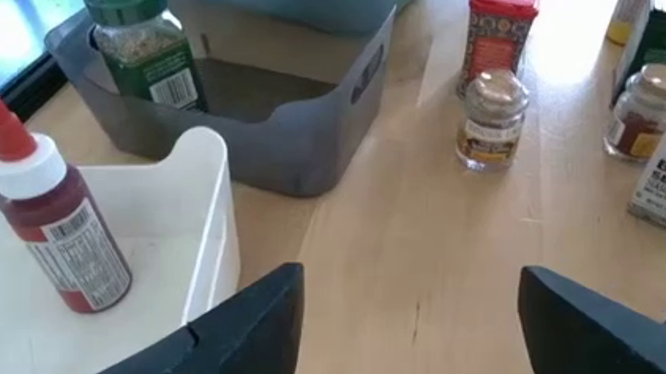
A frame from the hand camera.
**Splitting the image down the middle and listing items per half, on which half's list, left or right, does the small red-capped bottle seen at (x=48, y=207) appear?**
Left.

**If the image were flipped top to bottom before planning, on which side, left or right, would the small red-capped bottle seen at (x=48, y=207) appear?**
Left.

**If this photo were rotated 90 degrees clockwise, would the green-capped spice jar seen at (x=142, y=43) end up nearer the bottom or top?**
Top.

